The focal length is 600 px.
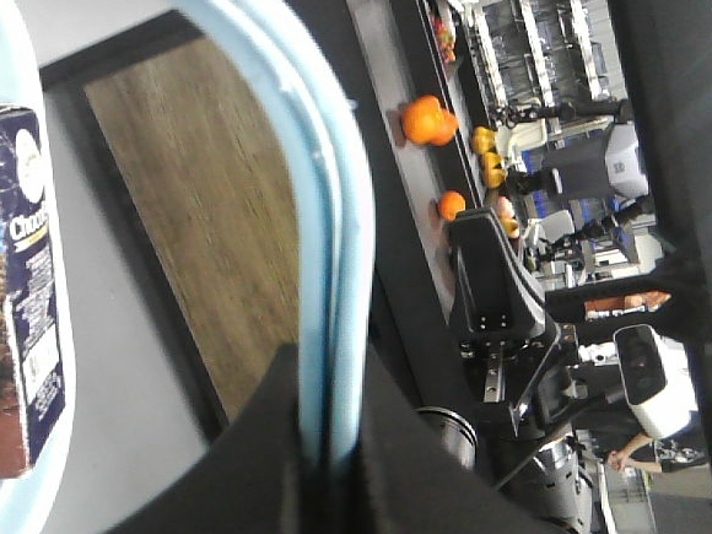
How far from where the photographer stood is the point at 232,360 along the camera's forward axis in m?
1.404

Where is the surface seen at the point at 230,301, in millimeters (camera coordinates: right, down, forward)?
(-280, 77, 1343)

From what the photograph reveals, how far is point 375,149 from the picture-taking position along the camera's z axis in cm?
103.3

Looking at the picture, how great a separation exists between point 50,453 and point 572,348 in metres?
0.307

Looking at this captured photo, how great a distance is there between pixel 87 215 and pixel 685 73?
4.032 ft

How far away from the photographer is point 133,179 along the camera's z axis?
1290mm

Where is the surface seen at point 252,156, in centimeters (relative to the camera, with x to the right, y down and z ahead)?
(-20.7, -22.1, 118.9)

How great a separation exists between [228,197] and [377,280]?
1.173ft

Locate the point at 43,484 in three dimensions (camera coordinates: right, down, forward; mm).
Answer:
(-129, 90, 252)

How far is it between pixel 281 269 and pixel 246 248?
3.54 inches

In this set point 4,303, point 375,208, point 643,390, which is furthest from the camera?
point 375,208

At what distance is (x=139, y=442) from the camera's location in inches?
53.72

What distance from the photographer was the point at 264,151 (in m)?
1.176

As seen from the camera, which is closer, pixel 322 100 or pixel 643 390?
pixel 322 100

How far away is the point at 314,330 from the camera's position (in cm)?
8.8

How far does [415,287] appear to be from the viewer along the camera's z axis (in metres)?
1.122

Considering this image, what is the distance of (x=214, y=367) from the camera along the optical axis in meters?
1.431

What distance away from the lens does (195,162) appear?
4.036 feet

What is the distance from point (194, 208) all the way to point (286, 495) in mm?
1262

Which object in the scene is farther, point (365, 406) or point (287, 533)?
point (365, 406)

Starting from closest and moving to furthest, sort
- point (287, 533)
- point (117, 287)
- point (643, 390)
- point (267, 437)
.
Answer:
1. point (287, 533)
2. point (267, 437)
3. point (643, 390)
4. point (117, 287)

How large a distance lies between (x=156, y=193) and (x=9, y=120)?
3.799 ft
